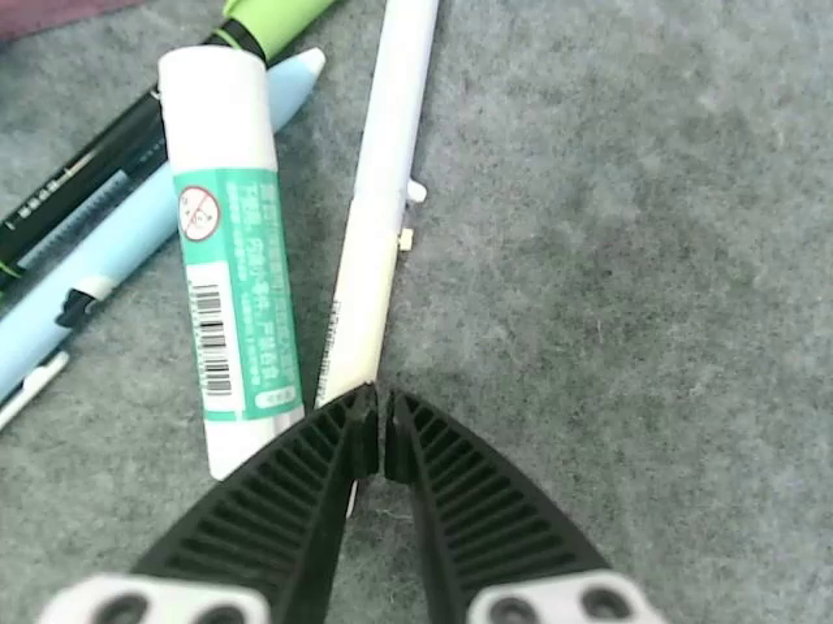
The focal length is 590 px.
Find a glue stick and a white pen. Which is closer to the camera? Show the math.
Glue stick: pixel (212, 85), depth ≈ 10.5 cm
White pen: pixel (383, 189), depth ≈ 13.0 cm
Compare the depths: 10.5 < 13.0
Closer to the camera: glue stick
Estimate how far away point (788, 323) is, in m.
0.15
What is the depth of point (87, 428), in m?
0.12
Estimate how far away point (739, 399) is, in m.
0.14
